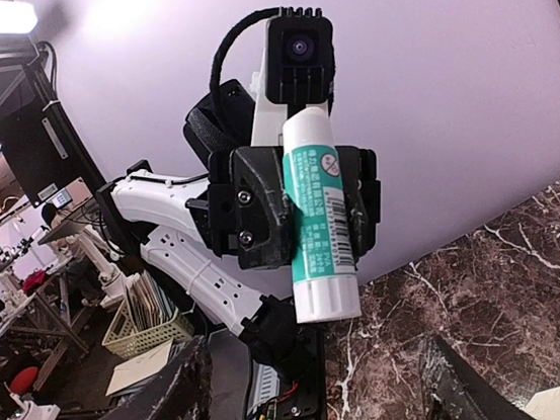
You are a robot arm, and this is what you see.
Depth aside, aligning with the glue stick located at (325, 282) needs a move of 3 mm right and 6 mm up.
